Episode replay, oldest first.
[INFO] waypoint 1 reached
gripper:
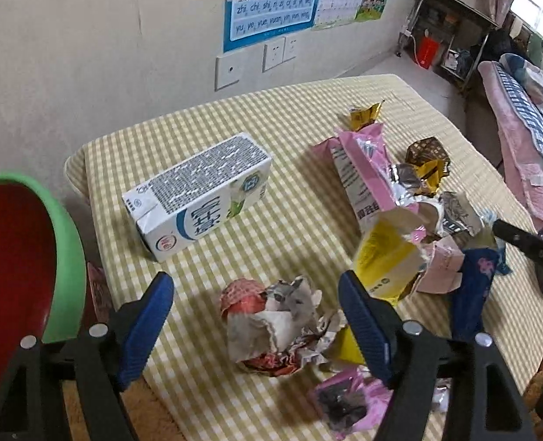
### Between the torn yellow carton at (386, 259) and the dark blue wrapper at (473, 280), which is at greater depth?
dark blue wrapper

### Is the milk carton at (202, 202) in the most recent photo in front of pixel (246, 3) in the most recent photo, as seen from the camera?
yes

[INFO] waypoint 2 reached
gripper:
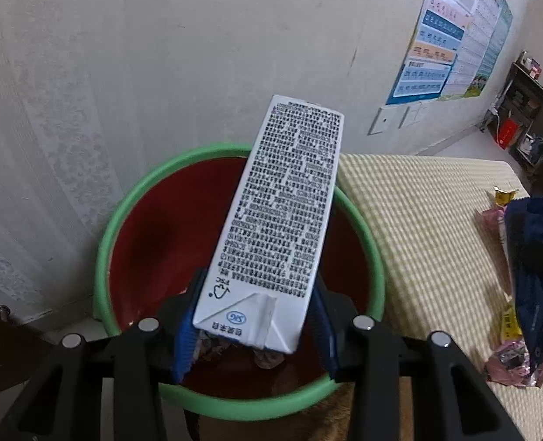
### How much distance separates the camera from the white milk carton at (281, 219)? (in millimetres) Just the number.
100

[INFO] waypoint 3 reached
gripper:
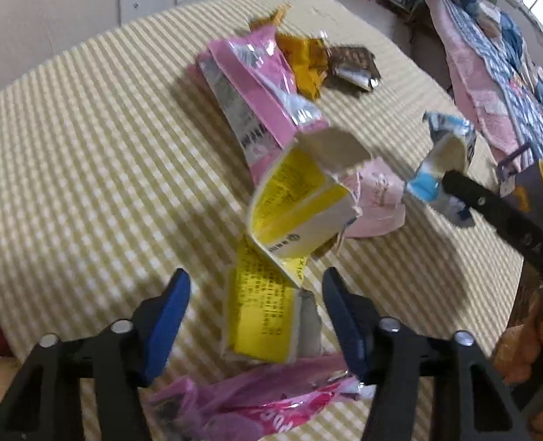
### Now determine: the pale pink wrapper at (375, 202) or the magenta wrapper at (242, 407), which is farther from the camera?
pale pink wrapper

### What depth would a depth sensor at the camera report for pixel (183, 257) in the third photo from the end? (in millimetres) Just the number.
203

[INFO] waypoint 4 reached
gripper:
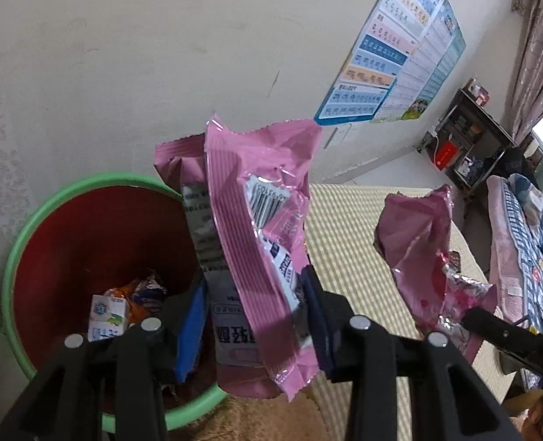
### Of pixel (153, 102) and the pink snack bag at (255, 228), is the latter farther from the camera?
no

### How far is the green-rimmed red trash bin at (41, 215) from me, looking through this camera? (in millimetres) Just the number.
191

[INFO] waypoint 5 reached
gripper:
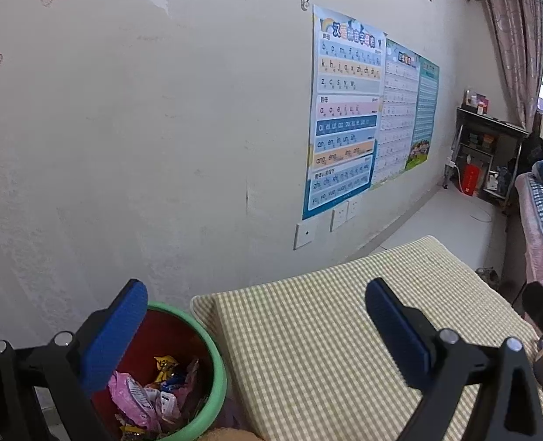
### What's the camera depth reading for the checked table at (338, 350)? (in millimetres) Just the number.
362

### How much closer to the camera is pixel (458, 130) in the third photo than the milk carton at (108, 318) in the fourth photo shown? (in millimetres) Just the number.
141

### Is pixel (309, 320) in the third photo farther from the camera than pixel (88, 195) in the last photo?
no

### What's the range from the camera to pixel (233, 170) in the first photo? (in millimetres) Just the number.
188

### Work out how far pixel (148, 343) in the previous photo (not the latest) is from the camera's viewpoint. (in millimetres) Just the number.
68

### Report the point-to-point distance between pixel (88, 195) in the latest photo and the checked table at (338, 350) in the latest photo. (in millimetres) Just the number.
462

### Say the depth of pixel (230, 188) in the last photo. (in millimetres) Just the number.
560

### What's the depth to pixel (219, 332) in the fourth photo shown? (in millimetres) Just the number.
106

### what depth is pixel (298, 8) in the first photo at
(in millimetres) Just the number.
579

